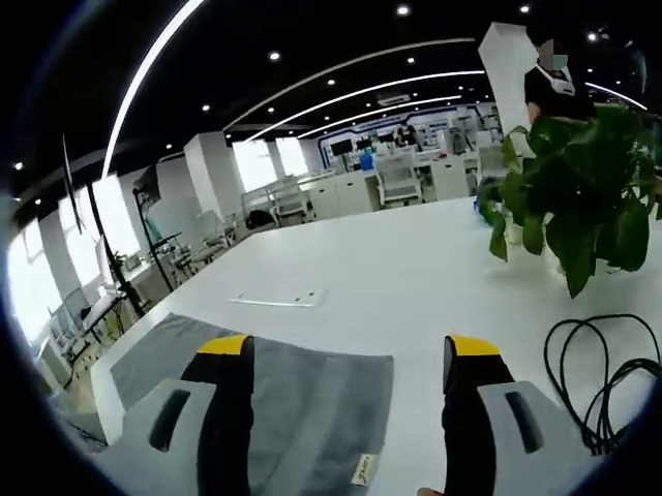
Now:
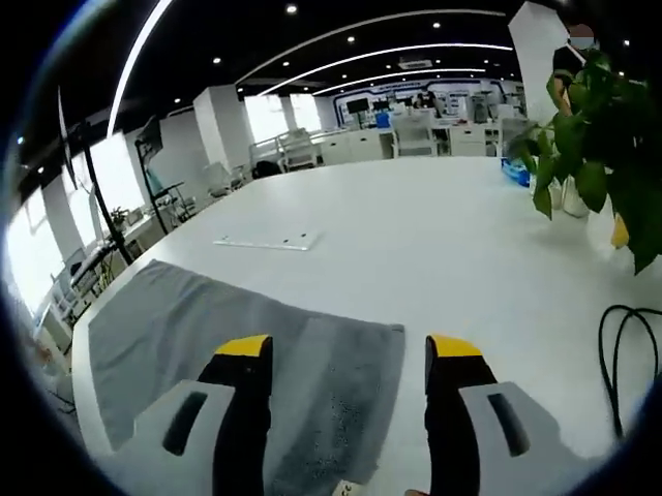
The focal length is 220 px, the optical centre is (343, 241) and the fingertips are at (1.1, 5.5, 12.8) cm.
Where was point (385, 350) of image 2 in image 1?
[381, 375]
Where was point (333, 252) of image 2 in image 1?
[337, 307]
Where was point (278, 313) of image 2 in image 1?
[303, 356]
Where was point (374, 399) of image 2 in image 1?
[375, 408]
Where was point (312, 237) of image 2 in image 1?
[319, 296]
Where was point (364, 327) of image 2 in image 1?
[365, 359]
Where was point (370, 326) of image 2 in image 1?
[369, 358]
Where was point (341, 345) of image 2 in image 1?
[350, 375]
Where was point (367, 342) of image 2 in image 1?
[368, 371]
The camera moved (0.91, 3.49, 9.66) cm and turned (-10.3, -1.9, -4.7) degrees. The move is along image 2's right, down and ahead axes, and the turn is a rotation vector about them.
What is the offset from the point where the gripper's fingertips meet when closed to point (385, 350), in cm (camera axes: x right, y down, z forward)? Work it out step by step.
Same point in image 1: (381, 375)
Lens distortion: too large to triangulate
Estimated depth ~ 17.0 cm
Right of the camera ~ 3.6 cm
Down from the camera ~ 9.4 cm
From the fingertips = (right, down, depth) - fingertips = (3.6, 9.4, 17.0) - (1.1, 5.5, 12.8) = (2.5, 3.9, 4.2) cm
Between the fingers? no
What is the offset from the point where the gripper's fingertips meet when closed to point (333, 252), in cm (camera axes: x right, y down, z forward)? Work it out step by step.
Same point in image 1: (337, 307)
Lens distortion: too large to triangulate
Estimated depth ~ 32.3 cm
Right of the camera = (x - centre x) * depth / focal length = (333 - 343) * 32.3 / 220 = -1.5 cm
Down from the camera = (y - centre y) * depth / focal length = (252 - 241) * 32.3 / 220 = 1.6 cm
From the fingertips = (right, down, depth) - fingertips = (-1.5, 1.6, 32.3) - (1.1, 5.5, 12.8) = (-2.6, -3.9, 19.5) cm
Between the fingers? no
